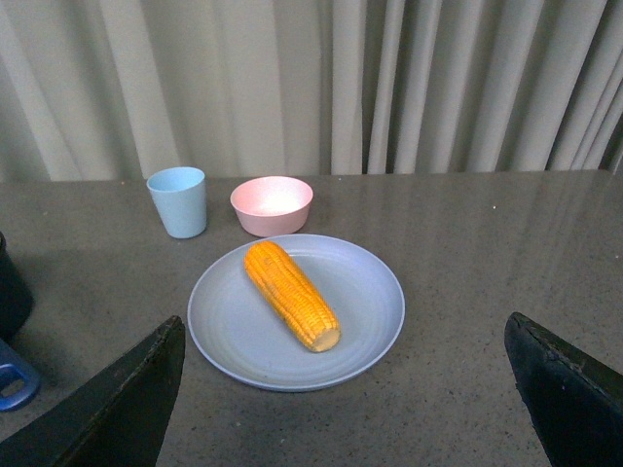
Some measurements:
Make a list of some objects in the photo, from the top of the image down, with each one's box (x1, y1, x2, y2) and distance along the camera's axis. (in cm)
- white curtain: [0, 0, 623, 181]; 64.5 cm
- light blue cup: [147, 166, 207, 238]; 50.5 cm
- pink bowl: [231, 176, 313, 237]; 61.3 cm
- black cylindrical object: [0, 232, 33, 341]; 41.0 cm
- white plate: [188, 234, 405, 392]; 40.5 cm
- yellow corn cob: [244, 240, 341, 352]; 41.3 cm

